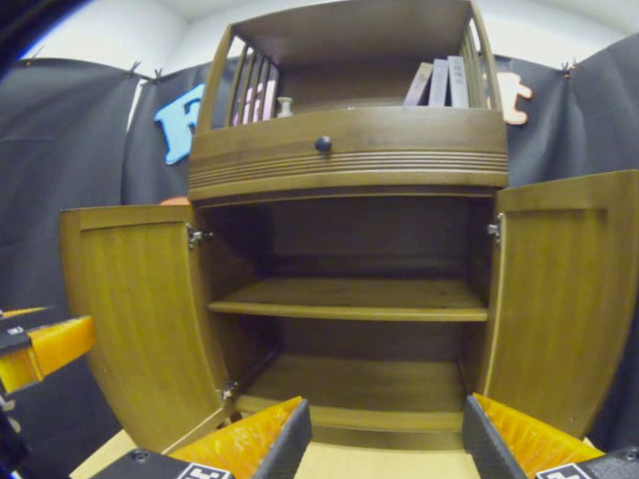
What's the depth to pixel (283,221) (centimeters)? Depth: 86.4 centimeters.
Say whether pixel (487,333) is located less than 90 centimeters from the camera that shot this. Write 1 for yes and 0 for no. 1
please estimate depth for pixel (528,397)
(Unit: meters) 0.254 meters.
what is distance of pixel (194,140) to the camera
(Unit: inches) It's about 20.7 inches away.
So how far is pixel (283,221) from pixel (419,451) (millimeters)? roughly 751 millimeters
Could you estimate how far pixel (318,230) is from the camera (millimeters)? Its depth is about 843 millimeters.
